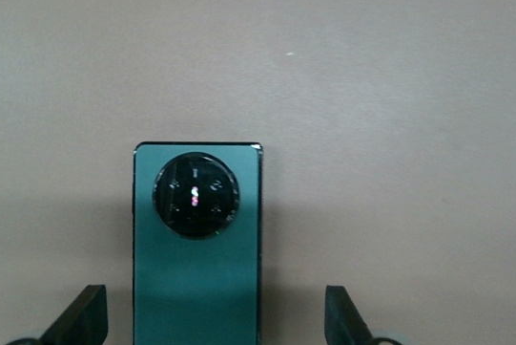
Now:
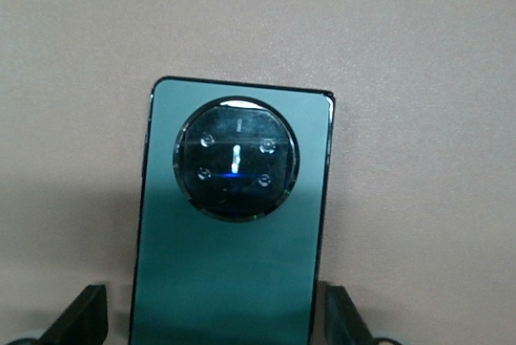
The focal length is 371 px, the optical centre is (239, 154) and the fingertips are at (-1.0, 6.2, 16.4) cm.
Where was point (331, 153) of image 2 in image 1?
[263, 184]
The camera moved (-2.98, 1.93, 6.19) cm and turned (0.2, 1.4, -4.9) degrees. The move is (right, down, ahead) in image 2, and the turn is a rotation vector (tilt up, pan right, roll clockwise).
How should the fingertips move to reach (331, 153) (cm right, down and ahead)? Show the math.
In image 1: (263, 184)
Lens distortion: small
Corrected for the turn = (263, 184) rotated by (-0.2, -1.4, 4.9) degrees = (251, 187)
Disparity in x = 251 - 331 = -80 px
Pixels from centre = 251 - 239 = 12 px
Depth = (focal length * move right - pixels from centre * move ahead) / disparity = (371 * (-2.98) - 12 * 6.19) / (-80) = (-1105.58 - 74.28) / (-80) = -1179.86 / (-80) = 14.7 cm
Right of the camera = (x - centre x) * depth / focal length = (331 - 239) * 14.7 / 371 = 3.6 cm
Down from the camera = (y - centre y) * depth / focal length = (153 - 154) * 14.7 / 371 = 0.0 cm
From the fingertips = (right, down, depth) - fingertips = (3.6, 0.0, 14.7) - (-1.0, 6.2, 16.4) = (4.6, -6.2, -1.7) cm
Between the fingers? no
